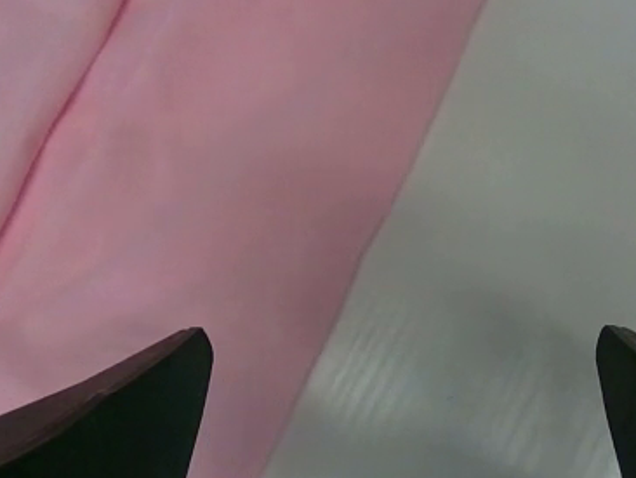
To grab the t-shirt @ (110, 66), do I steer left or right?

Left

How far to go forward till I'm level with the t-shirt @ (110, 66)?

0.111 m

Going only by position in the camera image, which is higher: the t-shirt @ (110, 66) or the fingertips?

The t-shirt @ (110, 66)

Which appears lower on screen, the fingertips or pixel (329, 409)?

Pixel (329, 409)

